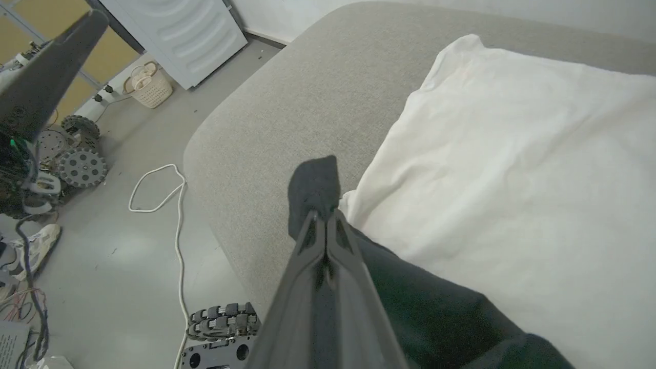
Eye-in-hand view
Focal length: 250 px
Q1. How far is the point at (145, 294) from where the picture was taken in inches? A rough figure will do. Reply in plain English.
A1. Around 33 inches.

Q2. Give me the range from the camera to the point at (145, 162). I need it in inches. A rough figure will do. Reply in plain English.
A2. Approximately 52 inches.

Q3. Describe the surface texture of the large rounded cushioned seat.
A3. It has a fine, woven-looking texture with small grey flecks.

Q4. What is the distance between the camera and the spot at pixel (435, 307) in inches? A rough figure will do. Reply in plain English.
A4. Maybe 6 inches.

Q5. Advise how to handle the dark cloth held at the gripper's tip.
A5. Keep a firm grip and lift slowly.

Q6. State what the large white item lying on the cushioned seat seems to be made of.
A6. Soft woven fabric

